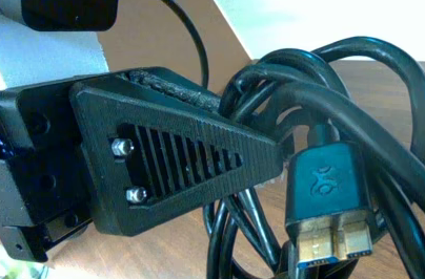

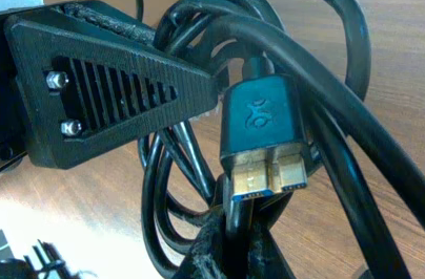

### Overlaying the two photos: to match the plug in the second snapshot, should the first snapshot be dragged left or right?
left

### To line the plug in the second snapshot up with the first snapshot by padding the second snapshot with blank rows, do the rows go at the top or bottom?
top

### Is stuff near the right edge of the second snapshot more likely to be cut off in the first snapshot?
yes

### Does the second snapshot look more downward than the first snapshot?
yes

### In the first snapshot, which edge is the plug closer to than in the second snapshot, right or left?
right

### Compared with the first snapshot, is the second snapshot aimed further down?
yes

